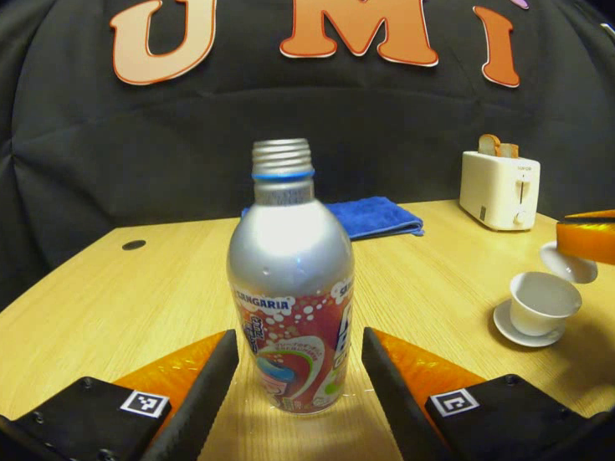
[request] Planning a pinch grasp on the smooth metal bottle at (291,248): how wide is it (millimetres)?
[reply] 52 millimetres
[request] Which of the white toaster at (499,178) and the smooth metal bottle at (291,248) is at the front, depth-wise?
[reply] The smooth metal bottle
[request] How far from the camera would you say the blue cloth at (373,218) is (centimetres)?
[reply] 47.9 centimetres
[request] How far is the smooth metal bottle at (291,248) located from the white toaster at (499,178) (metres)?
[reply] 0.489 metres
